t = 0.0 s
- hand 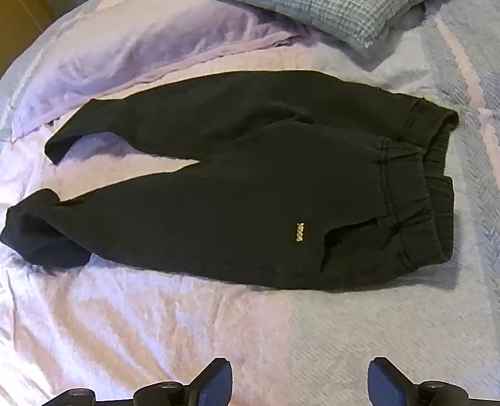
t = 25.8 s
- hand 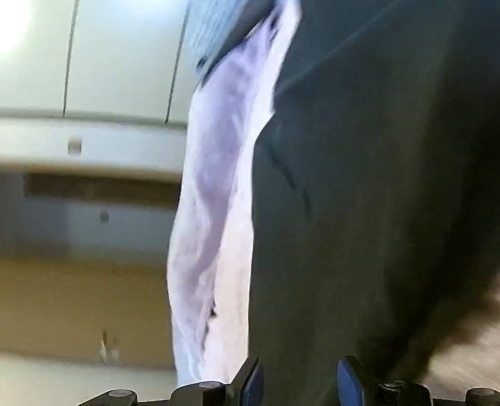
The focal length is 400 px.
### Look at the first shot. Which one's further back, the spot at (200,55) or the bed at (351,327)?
The spot at (200,55)

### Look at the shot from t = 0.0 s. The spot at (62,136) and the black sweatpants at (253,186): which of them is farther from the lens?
The spot at (62,136)

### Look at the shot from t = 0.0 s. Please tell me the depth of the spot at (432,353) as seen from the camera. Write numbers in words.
Thirty-four centimetres

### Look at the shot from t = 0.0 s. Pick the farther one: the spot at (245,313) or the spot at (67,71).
The spot at (67,71)

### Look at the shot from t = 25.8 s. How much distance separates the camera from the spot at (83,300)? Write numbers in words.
Two hundred twenty-seven centimetres

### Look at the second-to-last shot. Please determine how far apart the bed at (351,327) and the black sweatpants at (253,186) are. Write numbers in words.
Twenty-one centimetres

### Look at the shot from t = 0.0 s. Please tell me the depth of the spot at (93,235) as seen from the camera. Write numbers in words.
Fifty-four centimetres

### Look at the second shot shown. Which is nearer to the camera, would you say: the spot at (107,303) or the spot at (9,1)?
The spot at (9,1)

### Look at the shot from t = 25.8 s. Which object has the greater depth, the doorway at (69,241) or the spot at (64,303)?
The doorway at (69,241)

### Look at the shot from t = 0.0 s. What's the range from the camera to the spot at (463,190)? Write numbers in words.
Forty-four centimetres

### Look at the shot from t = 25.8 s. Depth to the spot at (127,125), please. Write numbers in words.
Two hundred fifteen centimetres

